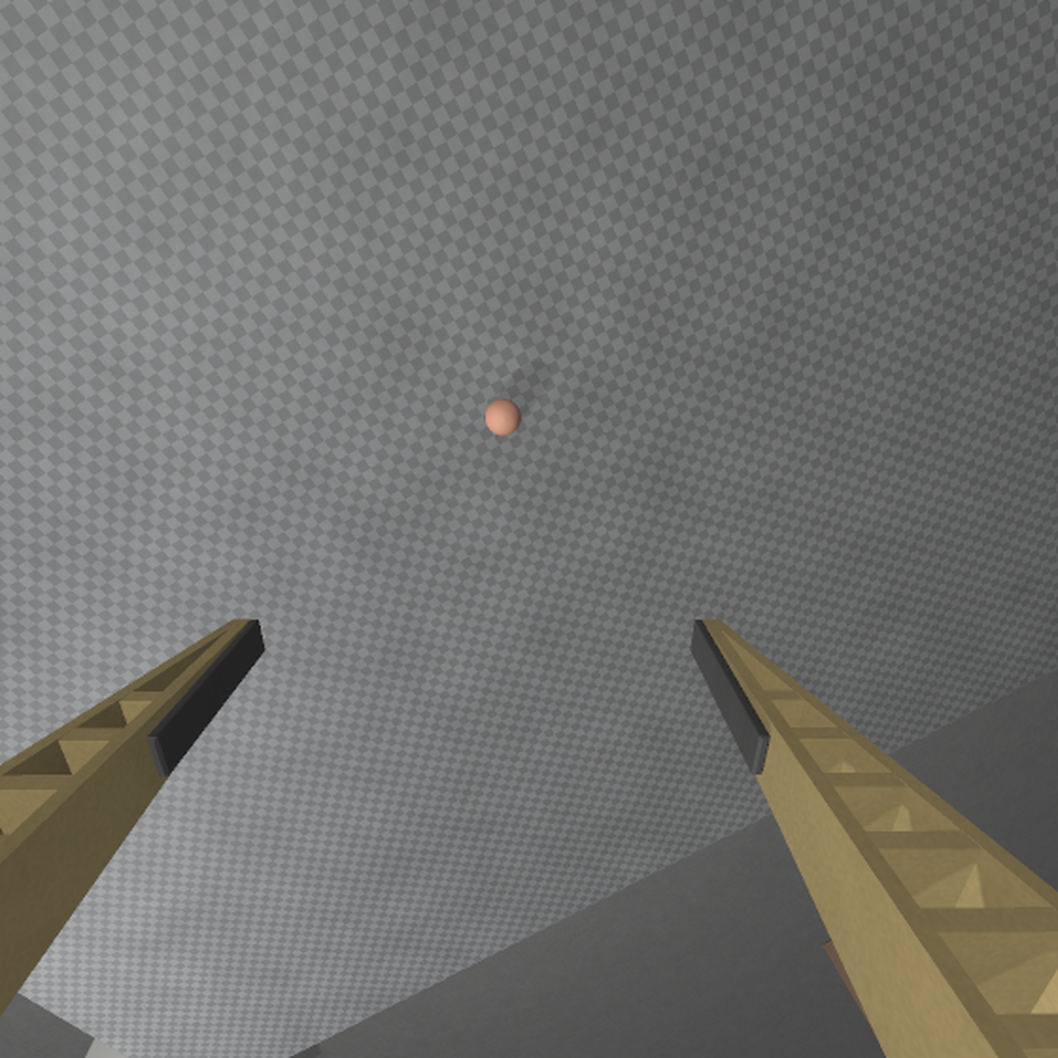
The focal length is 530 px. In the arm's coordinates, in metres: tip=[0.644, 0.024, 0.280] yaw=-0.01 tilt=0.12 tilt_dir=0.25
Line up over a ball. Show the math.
Ball: at (503, 416)
Where the gripper would land: (464, 428)
Error right in the image ≈ 0.027 m
Error up in the image ≈ 0.012 m
Image right, in the arm's axes = (cos(yaw), sin(yaw)) = (cos(-0.01), sin(-0.01)) = (1.000, -0.010)
Image up, in the arm's axes = (-sin(yaw), cos(yaw)) = (0.010, 1.000)
Move = error right × image right + error up × image up = 0.027 × (1.000, -0.010) + 0.012 × (0.010, 1.000) = (0.027, 0.012) m
Target = tip + move = (0.644, 0.024) + (0.027, 0.012) = (0.671, 0.036) m
Distance to move = √(0.027² + 0.012²) = 0.030 m
Lined up before moving (within 0.02 m)? 0.030 ≥ 0.02, so no
